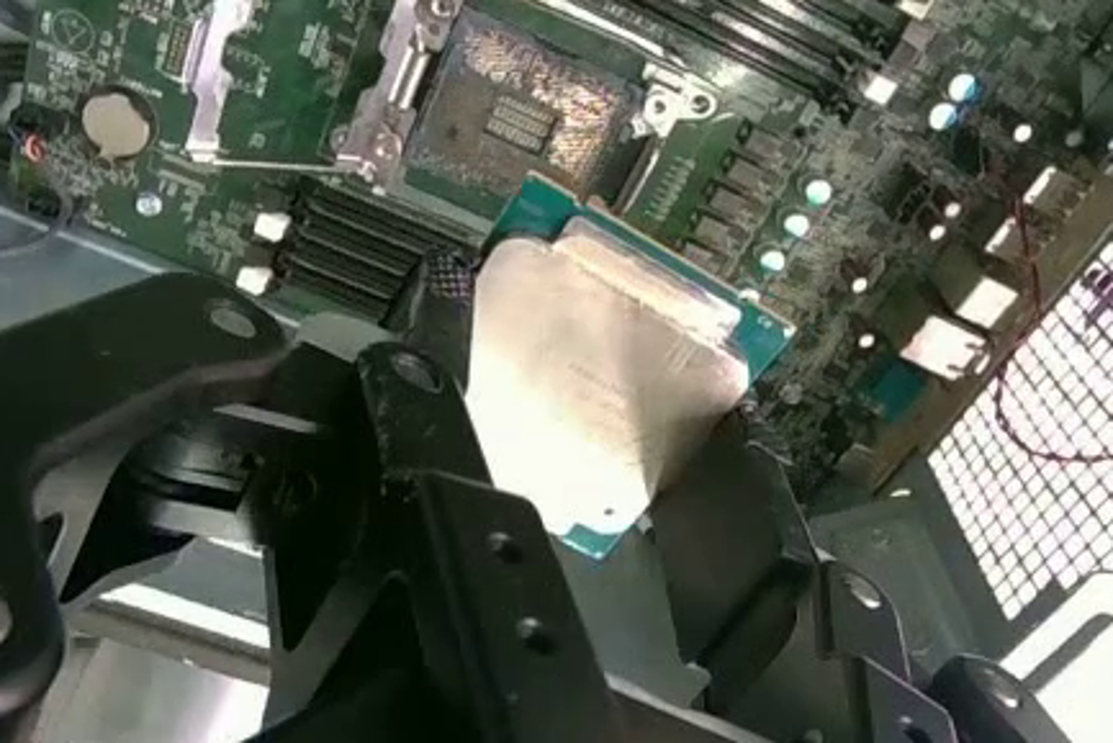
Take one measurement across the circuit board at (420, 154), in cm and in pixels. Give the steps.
Actual size: about 32.8 cm
Endpoints: (19, 154), (1088, 154)
Size in the image = 1088 - 19 = 1069 px
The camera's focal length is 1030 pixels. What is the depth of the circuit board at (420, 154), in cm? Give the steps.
Depth = focal length * actual size / size in the image = 1030 * 32.8 / 1069 = 31.6 cm
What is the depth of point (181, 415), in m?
0.094
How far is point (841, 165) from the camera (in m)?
0.316
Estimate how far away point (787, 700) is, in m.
0.101
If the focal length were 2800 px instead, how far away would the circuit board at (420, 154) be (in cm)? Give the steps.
Depth = focal length * actual size / size in the image = 2800 * 32.8 / 1069 = 85.9 cm
